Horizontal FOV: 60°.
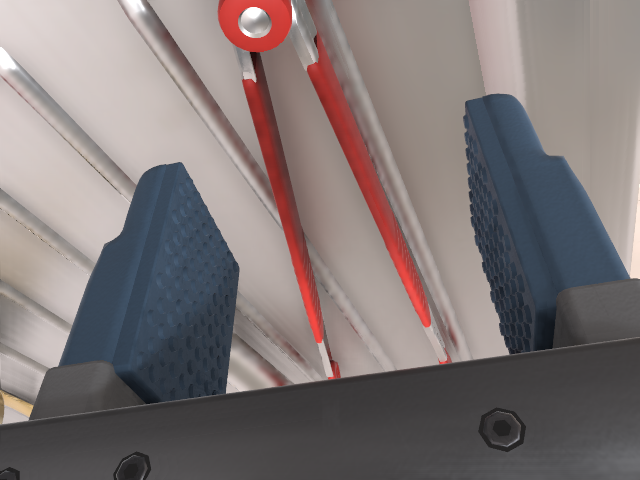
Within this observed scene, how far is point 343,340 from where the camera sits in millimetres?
304

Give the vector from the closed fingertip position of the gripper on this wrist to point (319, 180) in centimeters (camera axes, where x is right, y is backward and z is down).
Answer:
(-0.4, -7.3, -1.1)

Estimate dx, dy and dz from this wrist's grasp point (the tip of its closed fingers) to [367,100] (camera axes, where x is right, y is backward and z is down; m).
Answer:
(0.011, -0.043, -0.033)

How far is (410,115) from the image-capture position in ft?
0.60

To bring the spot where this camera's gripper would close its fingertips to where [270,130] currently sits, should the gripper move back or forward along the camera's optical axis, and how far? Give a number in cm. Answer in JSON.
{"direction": "forward", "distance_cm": 2.3}

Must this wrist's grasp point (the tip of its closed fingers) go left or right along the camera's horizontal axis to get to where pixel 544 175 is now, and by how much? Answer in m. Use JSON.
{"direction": "right", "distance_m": 0.033}

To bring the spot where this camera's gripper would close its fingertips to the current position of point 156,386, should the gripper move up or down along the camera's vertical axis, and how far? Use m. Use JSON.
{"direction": "down", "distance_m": 0.035}

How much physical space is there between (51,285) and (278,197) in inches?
5.46

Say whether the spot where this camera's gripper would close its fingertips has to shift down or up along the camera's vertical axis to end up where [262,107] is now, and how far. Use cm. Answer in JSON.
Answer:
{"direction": "up", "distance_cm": 2.4}

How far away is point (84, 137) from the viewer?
18.2 centimetres

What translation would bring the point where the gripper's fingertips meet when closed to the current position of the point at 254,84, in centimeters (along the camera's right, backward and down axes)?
(-2.0, -0.8, -2.8)

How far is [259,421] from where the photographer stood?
67 millimetres

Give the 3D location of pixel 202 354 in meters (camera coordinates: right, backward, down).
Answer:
(-0.024, -0.113, 0.023)

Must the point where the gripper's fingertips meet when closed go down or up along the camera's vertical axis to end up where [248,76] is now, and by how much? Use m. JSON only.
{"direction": "up", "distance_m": 0.030}

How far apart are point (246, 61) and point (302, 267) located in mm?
87

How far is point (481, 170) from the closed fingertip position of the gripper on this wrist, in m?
0.04

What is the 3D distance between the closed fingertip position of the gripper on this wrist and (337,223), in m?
0.09

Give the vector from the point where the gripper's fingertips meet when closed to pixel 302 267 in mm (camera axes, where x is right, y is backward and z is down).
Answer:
(-10, -71, 20)

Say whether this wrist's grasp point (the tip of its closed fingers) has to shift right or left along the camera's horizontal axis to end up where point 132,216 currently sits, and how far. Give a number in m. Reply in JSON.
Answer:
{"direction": "left", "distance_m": 0.042}
